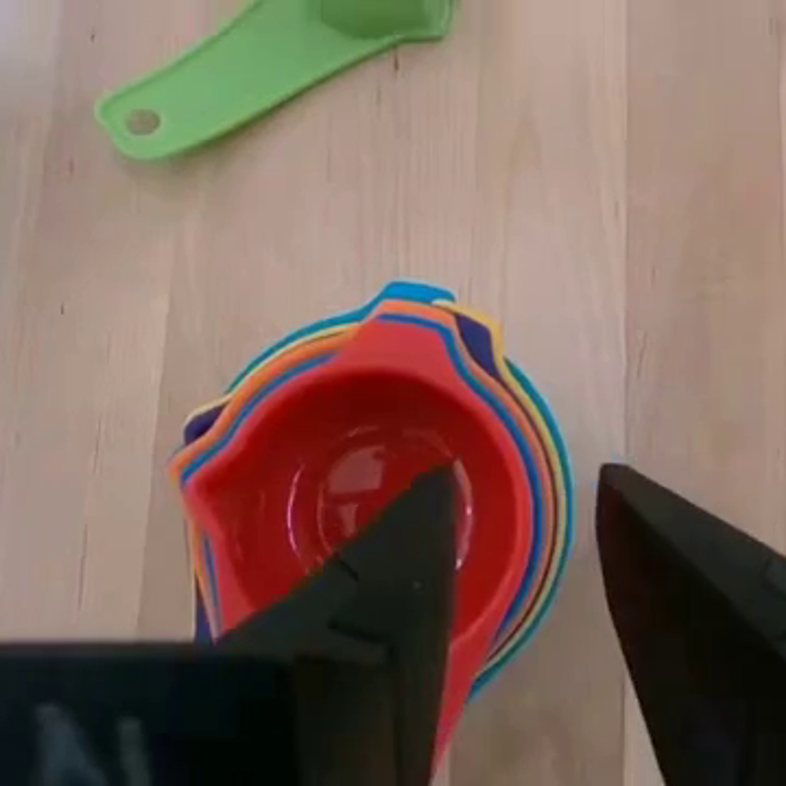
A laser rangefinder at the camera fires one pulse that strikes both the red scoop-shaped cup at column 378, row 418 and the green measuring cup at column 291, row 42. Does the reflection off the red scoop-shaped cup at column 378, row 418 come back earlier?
Yes.
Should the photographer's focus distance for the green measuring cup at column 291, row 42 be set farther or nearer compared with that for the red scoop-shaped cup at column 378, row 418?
Farther.
